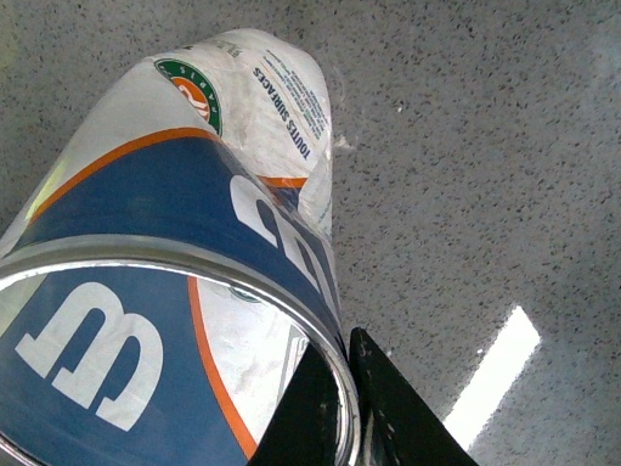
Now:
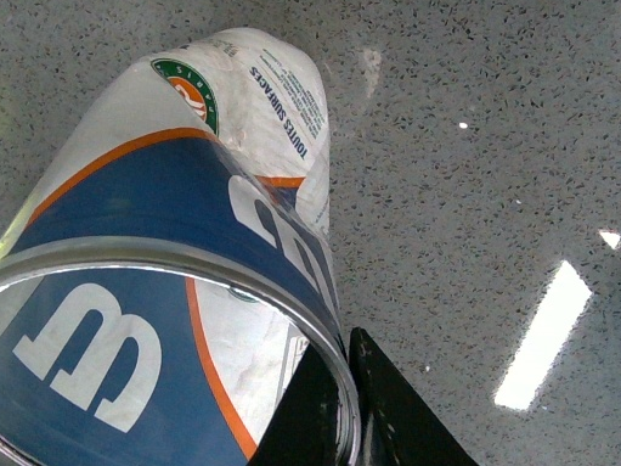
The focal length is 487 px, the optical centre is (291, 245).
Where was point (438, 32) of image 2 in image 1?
[444, 26]
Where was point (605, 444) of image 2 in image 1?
[543, 448]
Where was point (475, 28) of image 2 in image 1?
[477, 28]
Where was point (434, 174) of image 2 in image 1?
[422, 159]
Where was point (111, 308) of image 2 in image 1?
moved
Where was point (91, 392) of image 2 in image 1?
moved
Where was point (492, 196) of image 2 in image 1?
[472, 187]
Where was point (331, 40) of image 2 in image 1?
[347, 18]
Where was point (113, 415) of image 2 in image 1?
moved
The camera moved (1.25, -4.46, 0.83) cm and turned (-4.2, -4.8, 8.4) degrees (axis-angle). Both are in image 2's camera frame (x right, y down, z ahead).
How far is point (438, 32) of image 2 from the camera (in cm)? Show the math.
In image 1: (444, 26)
Lens distortion: small
With the camera's turn undone = (444, 26) rotated by (4.2, 4.8, -8.4) degrees = (458, -50)
Parallax in y = -50 - 32 = -82 px
Pixels from centre = -50 - 245 = -295 px
Depth = (focal length × move down - pixels from centre × move ahead) / parallax = (487 × (-4.46) - (-295) × 0.83) / (-82) = (-2172.02 - (-244.85)) / (-82) = -1927.17 / (-82) = 23.5 cm
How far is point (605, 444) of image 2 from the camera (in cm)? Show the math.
In image 1: (543, 448)
Lens distortion: small
With the camera's turn undone = (543, 448) rotated by (4.2, 4.8, -8.4) degrees = (615, 374)
Parallax in y = 374 - 444 = -70 px
Pixels from centre = 374 - 245 = 129 px
Depth = (focal length × move down - pixels from centre × move ahead) / parallax = (487 × (-4.46) - 129 × 0.83) / (-70) = (-2172.02 - 107.07) / (-70) = -2279.09 / (-70) = 32.6 cm
